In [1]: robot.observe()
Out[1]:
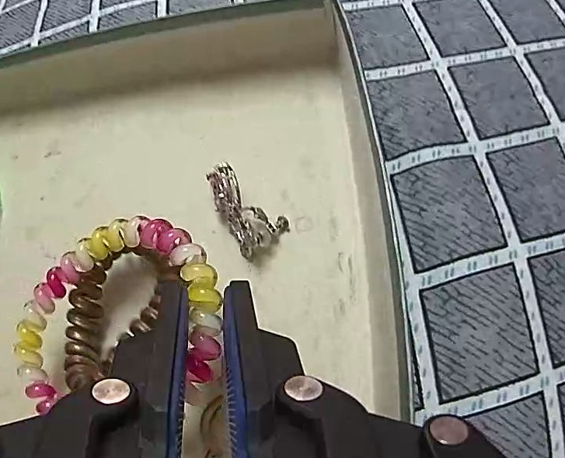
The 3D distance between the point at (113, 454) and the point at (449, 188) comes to 13.5 cm.
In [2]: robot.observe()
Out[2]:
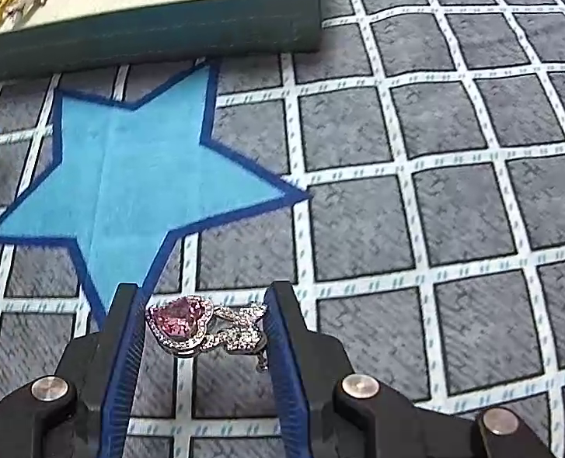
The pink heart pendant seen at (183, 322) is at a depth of 12.3 cm.
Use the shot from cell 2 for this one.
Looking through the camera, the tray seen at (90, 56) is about 20.6 cm away.
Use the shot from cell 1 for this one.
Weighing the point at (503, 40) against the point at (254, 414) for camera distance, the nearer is the point at (254, 414).
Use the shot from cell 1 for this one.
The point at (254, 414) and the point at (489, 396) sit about 8.9 cm from each other.
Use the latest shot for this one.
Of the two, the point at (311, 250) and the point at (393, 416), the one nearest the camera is the point at (393, 416).
